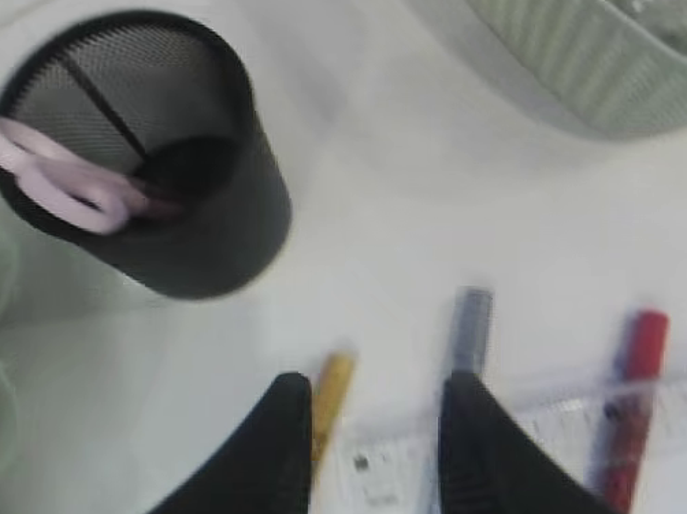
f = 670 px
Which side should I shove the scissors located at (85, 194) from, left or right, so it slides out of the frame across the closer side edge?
right
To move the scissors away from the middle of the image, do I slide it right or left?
left
